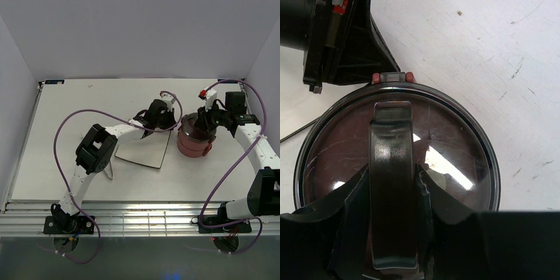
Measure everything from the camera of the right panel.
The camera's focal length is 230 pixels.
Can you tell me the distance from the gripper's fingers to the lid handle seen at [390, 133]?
Approx. 35 millimeters.
